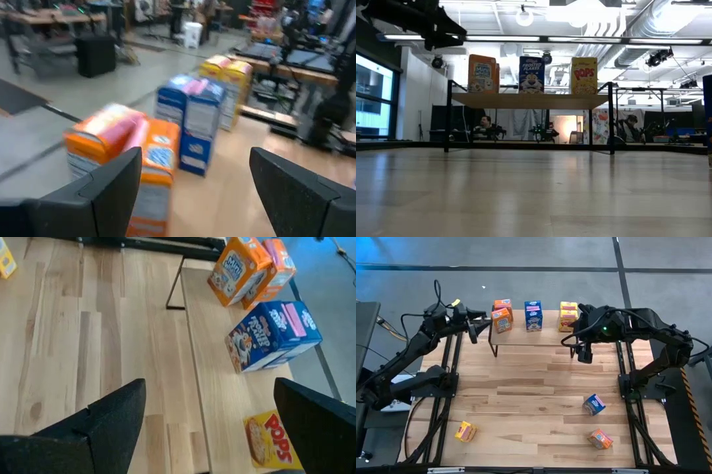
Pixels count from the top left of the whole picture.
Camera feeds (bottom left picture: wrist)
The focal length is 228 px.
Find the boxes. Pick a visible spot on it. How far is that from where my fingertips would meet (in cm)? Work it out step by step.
Where the fingertips would meet: at (212, 387), depth ≈ 10.9 cm
Boxes: at (270, 333), depth ≈ 31.7 cm
Ahead = object depth - fingertip depth = 31.7 - 10.9 = 20.8 cm
Right of the fingertips ≈ 10.0 cm
Down from the fingertips ≈ -3.9 cm
Total distance = √(ahead² + right² + down²) = √(20.8² + 10.0² + (-3.9)²) = 23.4 cm
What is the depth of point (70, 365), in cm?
46.8
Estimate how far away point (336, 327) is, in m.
2.172
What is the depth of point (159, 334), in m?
0.564
